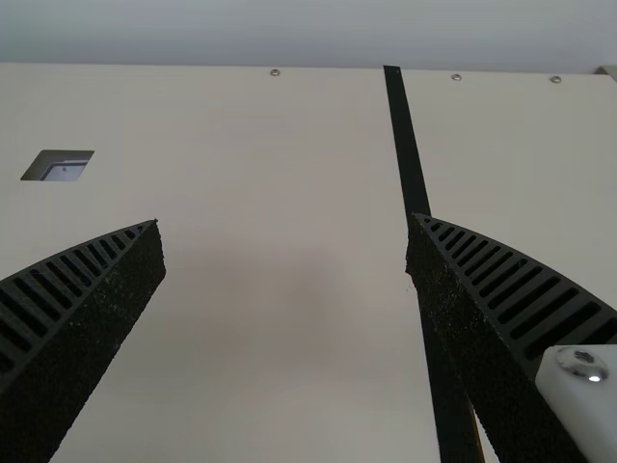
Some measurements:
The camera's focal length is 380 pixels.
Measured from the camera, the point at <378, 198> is 15 inches away.
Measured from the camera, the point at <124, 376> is 11 inches away.
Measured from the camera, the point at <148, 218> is 15 inches away.
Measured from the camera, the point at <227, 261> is 13 inches away.
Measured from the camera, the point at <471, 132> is 18 inches away.
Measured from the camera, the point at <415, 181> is 16 inches away.
